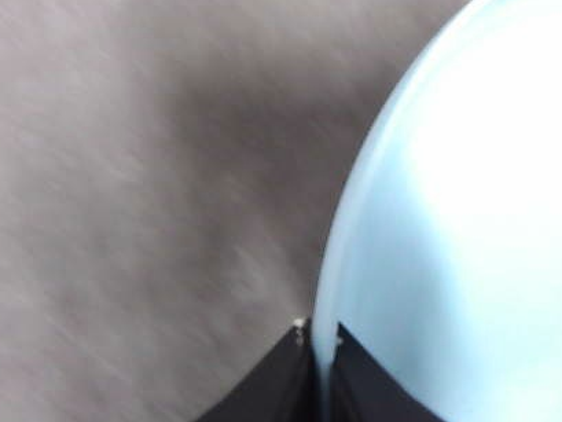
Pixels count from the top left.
Point (373,279) lies at roughly 6 inches from the camera.
Point (30,375) lies at roughly 10 inches from the camera.
Point (261,179) lies at roughly 11 inches from the camera.
Point (301,26) lies at roughly 11 inches from the camera.
Point (378,17) lies at roughly 11 inches from the camera.
